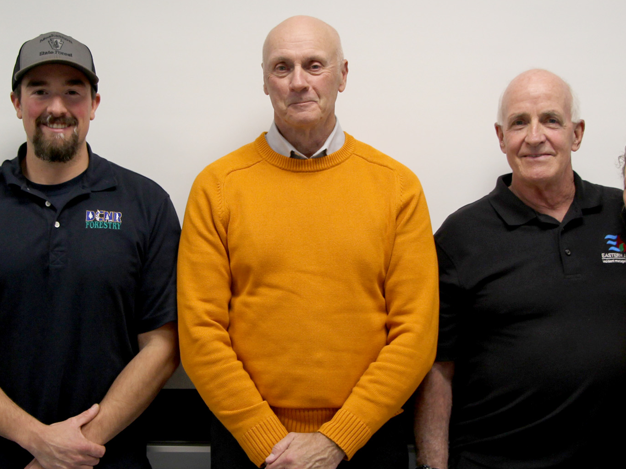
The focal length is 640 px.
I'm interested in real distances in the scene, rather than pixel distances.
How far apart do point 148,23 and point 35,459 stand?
1246 millimetres

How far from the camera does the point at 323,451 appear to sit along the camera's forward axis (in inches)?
57.8

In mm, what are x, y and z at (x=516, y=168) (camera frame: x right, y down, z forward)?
(513, -168, 1706)

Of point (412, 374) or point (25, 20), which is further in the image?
point (25, 20)

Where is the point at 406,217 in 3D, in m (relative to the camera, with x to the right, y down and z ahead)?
(0.23, -0.04, 1.63)

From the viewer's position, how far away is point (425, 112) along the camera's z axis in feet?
6.42

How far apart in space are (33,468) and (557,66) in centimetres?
183

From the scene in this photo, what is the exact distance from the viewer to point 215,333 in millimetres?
1506

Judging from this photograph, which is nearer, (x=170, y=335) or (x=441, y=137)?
(x=170, y=335)

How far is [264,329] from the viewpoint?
5.00 feet

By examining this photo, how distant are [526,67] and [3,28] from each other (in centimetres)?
155

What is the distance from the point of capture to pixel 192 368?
1513mm

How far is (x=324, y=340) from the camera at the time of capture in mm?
1526

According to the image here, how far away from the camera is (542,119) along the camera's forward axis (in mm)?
1692

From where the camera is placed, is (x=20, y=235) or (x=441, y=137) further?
(x=441, y=137)

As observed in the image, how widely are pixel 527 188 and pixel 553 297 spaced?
0.98ft

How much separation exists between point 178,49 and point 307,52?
19.5 inches

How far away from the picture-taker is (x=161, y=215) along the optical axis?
1682 millimetres

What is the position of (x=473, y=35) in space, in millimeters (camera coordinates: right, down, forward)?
(467, -588, 1967)

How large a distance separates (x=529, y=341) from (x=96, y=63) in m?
1.41

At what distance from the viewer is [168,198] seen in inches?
67.9
